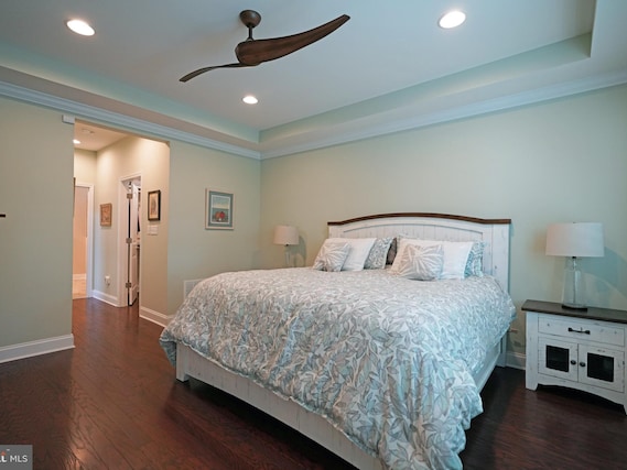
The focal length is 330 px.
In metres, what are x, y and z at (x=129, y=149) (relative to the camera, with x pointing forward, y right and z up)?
(4.91, -2.77, 1.29)

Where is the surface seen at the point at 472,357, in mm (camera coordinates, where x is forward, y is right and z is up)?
(1702, 813, -628)

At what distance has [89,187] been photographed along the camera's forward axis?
568 cm

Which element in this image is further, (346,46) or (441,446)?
(346,46)

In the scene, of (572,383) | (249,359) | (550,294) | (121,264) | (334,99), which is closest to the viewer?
(249,359)

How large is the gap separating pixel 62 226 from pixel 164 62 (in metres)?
1.88

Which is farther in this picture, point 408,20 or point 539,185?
point 539,185

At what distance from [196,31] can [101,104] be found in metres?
1.52

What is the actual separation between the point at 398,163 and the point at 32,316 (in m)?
3.93

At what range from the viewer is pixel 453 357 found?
1.46 meters

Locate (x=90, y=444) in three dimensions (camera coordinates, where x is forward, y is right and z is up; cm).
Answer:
(173, -118, -111)

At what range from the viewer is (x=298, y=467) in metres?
1.61

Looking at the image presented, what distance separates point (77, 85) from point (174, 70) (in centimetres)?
85

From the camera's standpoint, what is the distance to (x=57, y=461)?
1.59 meters

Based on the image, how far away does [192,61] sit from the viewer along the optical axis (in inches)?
109

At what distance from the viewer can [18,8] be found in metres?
2.13

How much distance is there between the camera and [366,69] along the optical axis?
9.46ft

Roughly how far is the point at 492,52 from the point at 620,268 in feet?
6.30

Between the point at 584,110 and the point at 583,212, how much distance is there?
0.82 m

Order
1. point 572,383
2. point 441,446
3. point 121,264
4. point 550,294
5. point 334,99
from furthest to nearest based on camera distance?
point 121,264
point 334,99
point 550,294
point 572,383
point 441,446

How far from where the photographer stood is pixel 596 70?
2.51 metres

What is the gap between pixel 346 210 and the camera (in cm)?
415

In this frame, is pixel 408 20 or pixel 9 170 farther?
pixel 9 170
